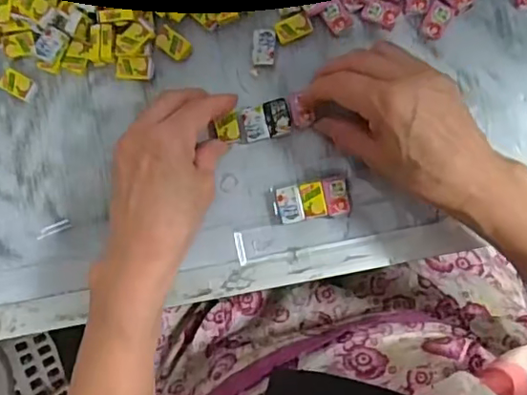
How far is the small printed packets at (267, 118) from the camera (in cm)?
41.3
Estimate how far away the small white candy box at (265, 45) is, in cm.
41.5
